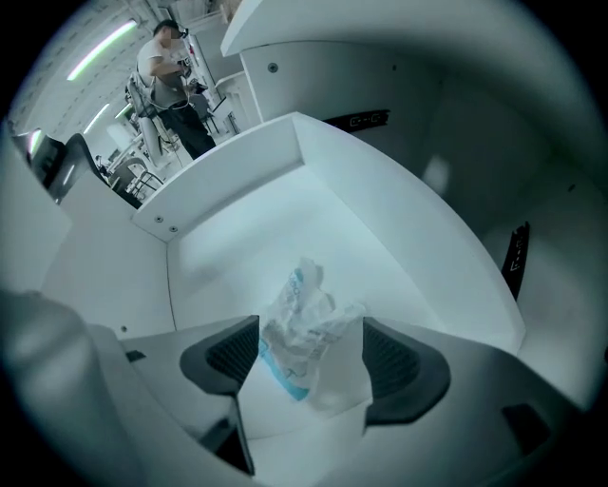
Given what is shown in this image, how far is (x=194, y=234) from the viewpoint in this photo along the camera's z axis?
239 mm

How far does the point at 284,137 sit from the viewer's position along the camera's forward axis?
0.722 feet

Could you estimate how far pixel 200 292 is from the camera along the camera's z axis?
19.7 cm

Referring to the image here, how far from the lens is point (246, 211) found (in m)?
0.245

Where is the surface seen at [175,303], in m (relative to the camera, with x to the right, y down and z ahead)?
(-0.228, 0.103, 0.193)

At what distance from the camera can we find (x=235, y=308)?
18.4 centimetres

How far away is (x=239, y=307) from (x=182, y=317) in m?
0.117

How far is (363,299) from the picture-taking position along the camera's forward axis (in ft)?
0.558

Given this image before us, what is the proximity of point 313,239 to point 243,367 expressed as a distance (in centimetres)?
17.4

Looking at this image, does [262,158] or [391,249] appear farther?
[262,158]

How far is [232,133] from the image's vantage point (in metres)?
1.591

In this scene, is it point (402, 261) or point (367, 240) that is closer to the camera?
point (402, 261)

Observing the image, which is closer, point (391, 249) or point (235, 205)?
point (391, 249)

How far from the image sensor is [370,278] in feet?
0.595

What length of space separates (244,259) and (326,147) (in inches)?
8.23

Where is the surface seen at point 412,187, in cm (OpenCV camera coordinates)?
(10.4, -5.6, 11.4)

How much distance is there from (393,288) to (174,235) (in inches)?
15.86
